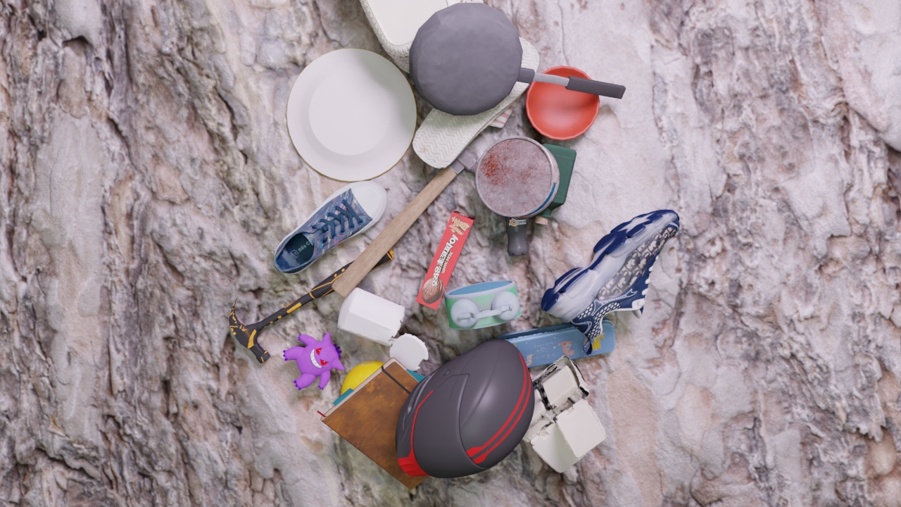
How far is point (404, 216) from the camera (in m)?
1.09
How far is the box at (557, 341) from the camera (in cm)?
111.8
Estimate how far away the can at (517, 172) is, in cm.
104.9
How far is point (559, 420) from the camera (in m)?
1.03
